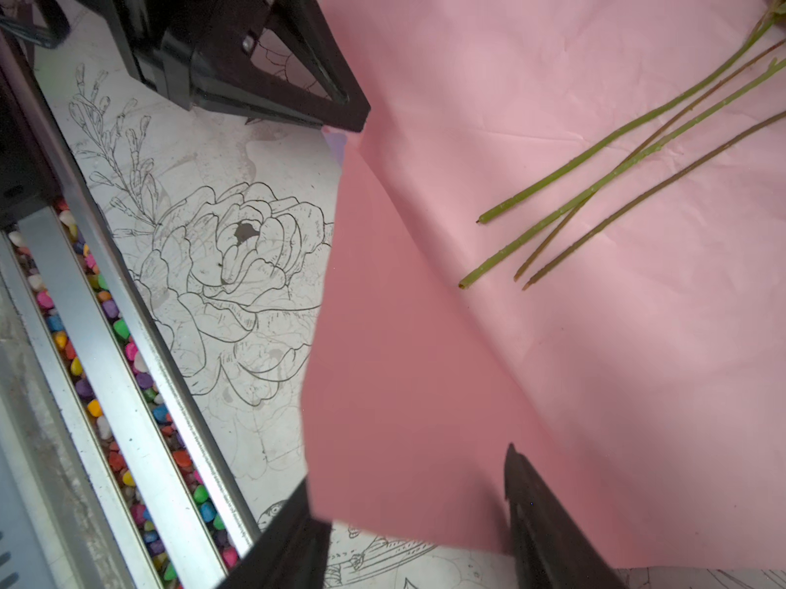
1. How far is the pink wrapping paper located at [698, 354] from the end of the gripper fingers? (Unit: cm) Digits only.
23.2
